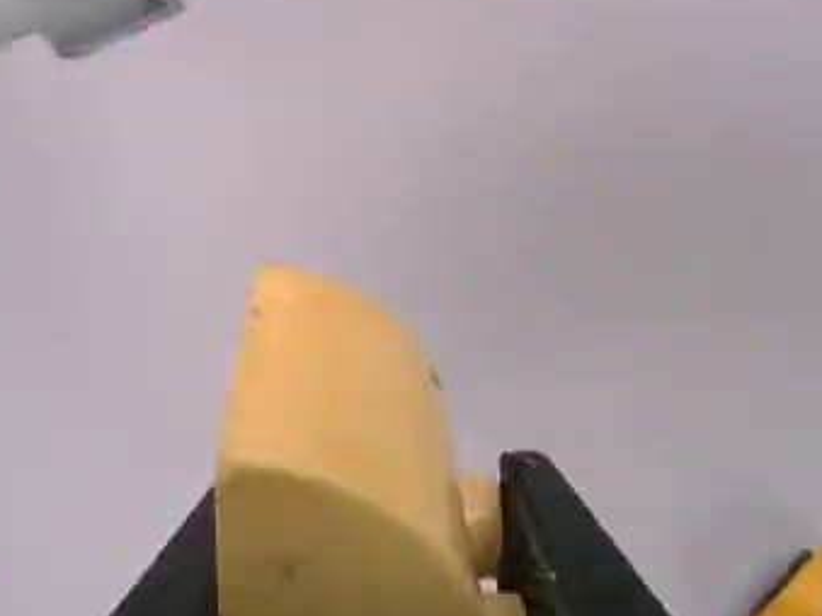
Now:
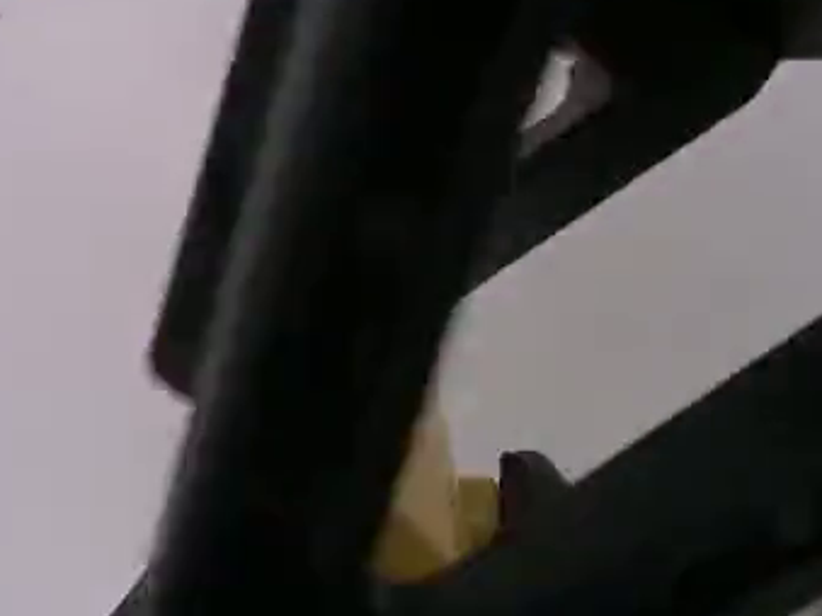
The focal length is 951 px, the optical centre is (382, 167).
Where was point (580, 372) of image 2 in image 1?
[623, 391]
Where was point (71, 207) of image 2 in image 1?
[238, 195]
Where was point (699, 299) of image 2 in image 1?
[716, 356]
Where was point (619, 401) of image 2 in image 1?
[649, 416]
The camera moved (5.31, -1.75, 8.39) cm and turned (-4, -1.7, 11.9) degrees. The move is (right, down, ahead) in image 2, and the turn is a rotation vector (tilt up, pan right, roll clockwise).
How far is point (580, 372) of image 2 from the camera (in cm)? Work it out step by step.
Same point in image 1: (623, 391)
Lens distortion: small
Without the rotation = (623, 391) rotated by (4, 1.7, -11.9) degrees = (684, 267)
Parallax in y = 267 - 372 = -105 px
Pixels from centre = 267 - 167 = 100 px
Depth = (focal length * move down - pixels from centre * move ahead) / parallax = (951 * (-1.75) - 100 * 8.39) / (-105) = (-1664.25 - 839) / (-105) = -2503.25 / (-105) = 23.8 cm
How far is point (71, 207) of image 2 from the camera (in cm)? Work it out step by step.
Same point in image 1: (238, 195)
Lens distortion: small
Without the rotation = (238, 195) rotated by (4, 1.7, -11.9) degrees = (269, 155)
Parallax in x = 269 - 71 = 198 px
Pixels from centre = 269 - 382 = -113 px
Depth = (focal length * move right - pixels from centre * move ahead) / parallax = (951 * 5.31 - (-113) * 8.39) / 198 = (5049.81 - (-948.07)) / 198 = 5997.88 / 198 = 30.3 cm
